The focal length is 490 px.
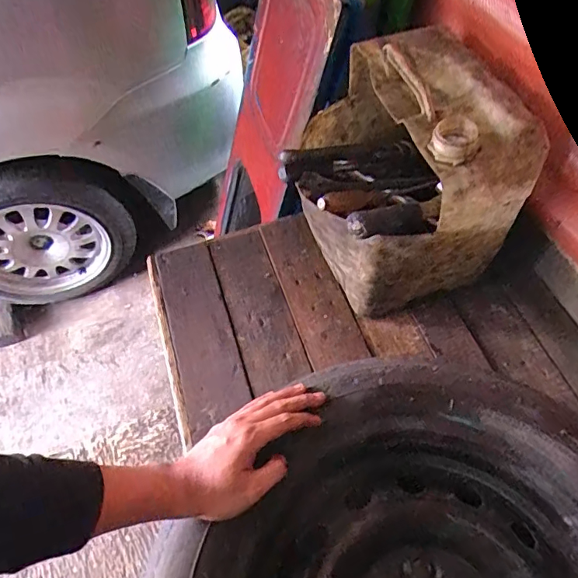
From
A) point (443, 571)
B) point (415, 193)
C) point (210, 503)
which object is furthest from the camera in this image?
point (415, 193)

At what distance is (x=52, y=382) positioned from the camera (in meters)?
1.549

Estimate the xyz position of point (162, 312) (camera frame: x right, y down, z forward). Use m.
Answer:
(-0.208, 0.039, 0.812)

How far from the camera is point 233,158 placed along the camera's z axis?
1.262m

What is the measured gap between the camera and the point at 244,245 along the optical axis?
0.889 metres

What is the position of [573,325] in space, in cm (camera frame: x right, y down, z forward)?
(43.7, 5.5, 75.7)

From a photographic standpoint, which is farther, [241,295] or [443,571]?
[241,295]

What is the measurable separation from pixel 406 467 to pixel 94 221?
1.260 metres

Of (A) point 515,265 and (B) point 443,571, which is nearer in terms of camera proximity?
(B) point 443,571

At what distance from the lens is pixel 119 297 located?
1653 millimetres

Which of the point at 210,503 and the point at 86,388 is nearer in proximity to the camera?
the point at 210,503

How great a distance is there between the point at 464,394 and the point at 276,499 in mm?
228

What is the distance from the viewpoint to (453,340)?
78.3 centimetres

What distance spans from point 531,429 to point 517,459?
0.035 m

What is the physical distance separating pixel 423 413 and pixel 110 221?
4.089 ft

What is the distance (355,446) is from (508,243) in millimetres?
432

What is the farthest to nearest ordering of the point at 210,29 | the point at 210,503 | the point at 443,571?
the point at 210,29, the point at 443,571, the point at 210,503

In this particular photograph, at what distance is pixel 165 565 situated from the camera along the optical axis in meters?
0.451

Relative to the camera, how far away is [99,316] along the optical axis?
5.356 feet

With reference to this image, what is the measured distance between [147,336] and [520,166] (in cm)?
129.4

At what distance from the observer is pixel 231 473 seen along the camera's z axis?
45.5cm

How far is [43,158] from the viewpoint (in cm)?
127.9

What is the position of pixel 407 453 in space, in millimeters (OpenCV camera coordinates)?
(128, 177, 531)
